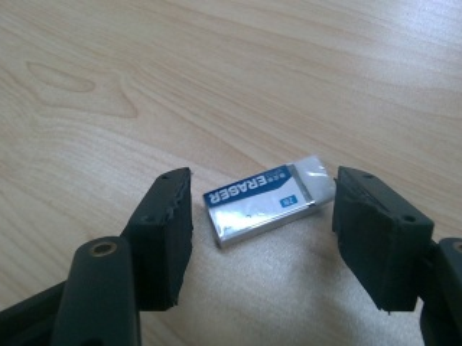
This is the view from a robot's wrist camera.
Find the distance between the small eraser and the camera. (in inches) Use a full sentence. -> The depth at the small eraser is 4.1in.
Quick question, how long is the small eraser (inches)? Use a full sentence. -> The longest side of the small eraser is approximately 1.5in.
In the real world, how wide is the small eraser (inches)? Use a full sentence. -> Side to side, the width of the small eraser is about 0.7in.
